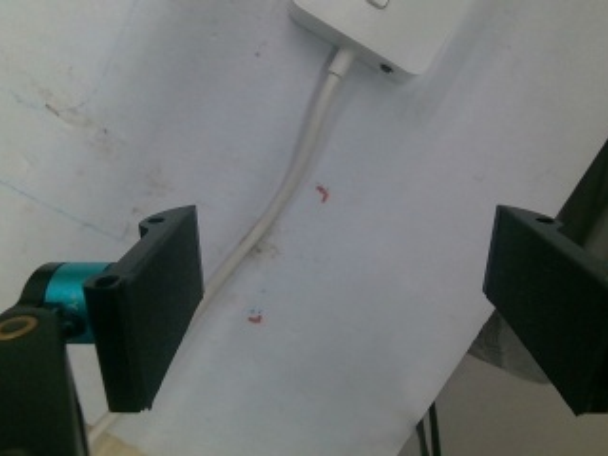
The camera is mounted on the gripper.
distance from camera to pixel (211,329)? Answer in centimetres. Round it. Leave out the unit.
28
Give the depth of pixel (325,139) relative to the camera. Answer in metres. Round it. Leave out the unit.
0.26
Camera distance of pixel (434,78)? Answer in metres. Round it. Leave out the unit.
0.25
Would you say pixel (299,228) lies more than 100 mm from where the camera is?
yes
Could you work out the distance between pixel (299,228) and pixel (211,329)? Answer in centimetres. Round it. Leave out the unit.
9
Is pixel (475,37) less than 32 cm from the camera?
yes
